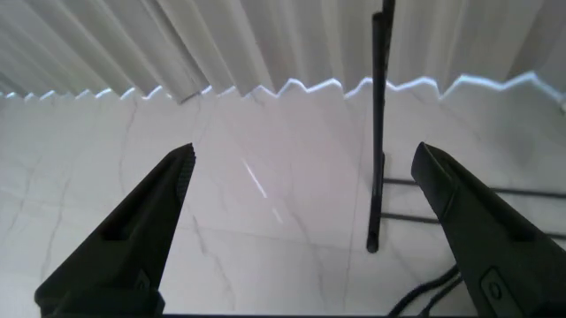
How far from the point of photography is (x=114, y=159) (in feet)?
5.193

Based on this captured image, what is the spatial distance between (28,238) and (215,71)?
4.163 feet

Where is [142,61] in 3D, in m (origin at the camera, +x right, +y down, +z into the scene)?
(-0.727, -0.514, 1.465)

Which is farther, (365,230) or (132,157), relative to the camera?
(132,157)

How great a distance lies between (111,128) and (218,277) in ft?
3.968

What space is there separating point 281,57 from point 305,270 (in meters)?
0.968

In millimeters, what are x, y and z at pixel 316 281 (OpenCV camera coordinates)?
(115, 424, 1000)

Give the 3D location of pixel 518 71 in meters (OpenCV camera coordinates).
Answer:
(0.989, -0.374, 1.193)

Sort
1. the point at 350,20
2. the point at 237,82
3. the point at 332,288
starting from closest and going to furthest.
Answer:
the point at 332,288
the point at 350,20
the point at 237,82

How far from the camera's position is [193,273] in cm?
112.5

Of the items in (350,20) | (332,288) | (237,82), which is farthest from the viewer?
(237,82)

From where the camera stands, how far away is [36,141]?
6.006 ft

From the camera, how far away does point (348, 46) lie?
1.249 m

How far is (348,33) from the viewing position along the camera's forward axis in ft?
3.927

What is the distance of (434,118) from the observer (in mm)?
1239

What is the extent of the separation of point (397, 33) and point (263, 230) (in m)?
0.954

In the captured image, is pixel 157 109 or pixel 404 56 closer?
pixel 404 56

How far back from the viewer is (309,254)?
1056 millimetres

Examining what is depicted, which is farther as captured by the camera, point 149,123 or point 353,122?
point 149,123

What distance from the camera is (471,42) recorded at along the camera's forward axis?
3.702ft

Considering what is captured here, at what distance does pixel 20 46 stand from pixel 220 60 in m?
1.286

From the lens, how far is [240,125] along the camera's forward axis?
148.9 centimetres

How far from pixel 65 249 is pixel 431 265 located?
1560mm
